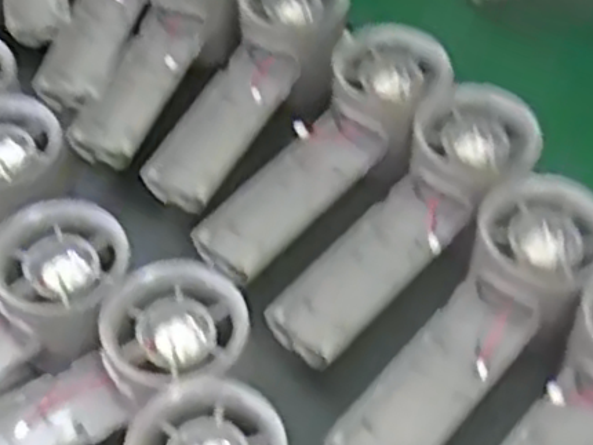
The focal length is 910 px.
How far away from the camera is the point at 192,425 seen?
33.5 cm

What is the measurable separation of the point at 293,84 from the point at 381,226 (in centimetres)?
11.1

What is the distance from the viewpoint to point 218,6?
51.2 centimetres

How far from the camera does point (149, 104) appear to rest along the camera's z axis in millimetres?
479

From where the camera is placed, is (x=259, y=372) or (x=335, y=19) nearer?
(x=259, y=372)

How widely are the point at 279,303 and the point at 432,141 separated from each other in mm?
110

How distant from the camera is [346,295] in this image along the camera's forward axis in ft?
1.31

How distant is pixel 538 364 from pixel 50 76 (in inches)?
11.44

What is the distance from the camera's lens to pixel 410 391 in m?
0.37

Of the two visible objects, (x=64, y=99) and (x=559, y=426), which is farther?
(x=64, y=99)

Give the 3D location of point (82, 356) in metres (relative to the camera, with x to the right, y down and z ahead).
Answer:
(-0.089, 0.055, 0.372)

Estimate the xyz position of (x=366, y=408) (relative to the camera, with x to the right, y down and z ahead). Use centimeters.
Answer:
(2.8, 7.5, 36.3)

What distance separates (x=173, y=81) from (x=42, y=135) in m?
0.09

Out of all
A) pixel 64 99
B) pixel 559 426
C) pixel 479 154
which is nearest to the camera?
pixel 559 426

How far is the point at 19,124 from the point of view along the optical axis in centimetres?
43.4

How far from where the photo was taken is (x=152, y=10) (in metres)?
0.52

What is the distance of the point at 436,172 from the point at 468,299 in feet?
0.22

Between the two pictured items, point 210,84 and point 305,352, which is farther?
point 210,84

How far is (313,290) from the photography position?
15.76 inches

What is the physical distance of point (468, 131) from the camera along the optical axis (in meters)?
0.44

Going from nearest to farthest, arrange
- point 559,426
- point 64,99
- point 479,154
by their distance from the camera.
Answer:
1. point 559,426
2. point 479,154
3. point 64,99

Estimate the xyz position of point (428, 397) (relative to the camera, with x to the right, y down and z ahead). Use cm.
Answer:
(5.3, 7.1, 36.5)

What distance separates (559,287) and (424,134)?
0.10 metres
